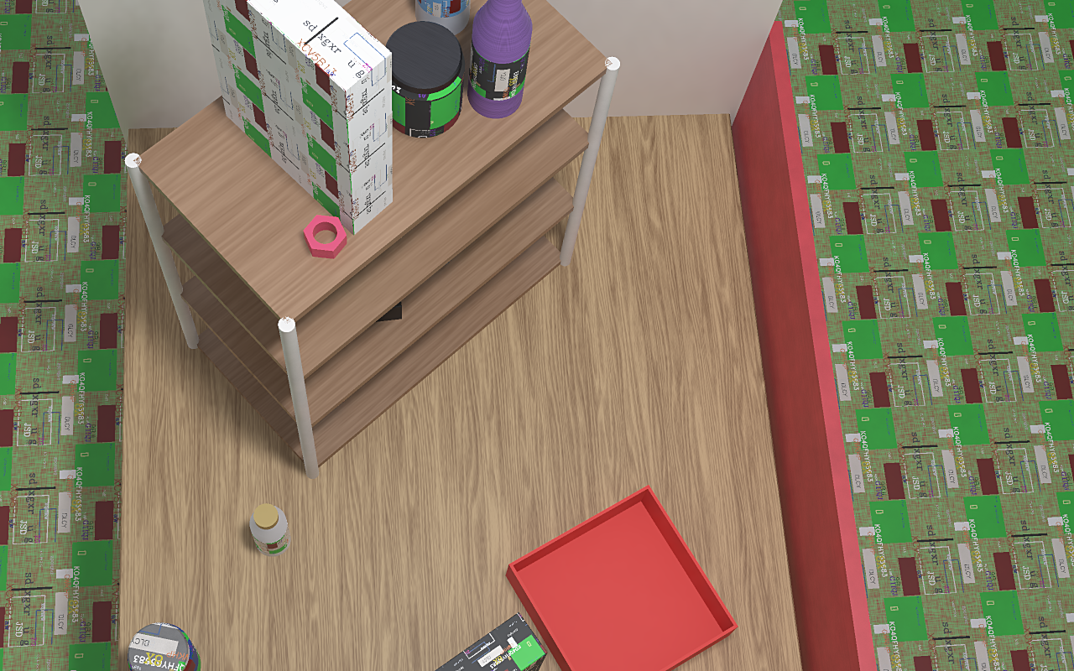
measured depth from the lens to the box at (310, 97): 1.46m
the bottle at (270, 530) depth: 1.99m
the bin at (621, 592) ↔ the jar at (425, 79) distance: 0.80m
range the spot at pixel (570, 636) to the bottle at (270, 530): 0.41m
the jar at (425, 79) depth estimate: 1.62m
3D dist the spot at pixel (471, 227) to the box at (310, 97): 0.44m
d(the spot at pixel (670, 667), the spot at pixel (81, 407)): 1.27m
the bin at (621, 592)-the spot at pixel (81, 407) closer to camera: the bin at (621, 592)
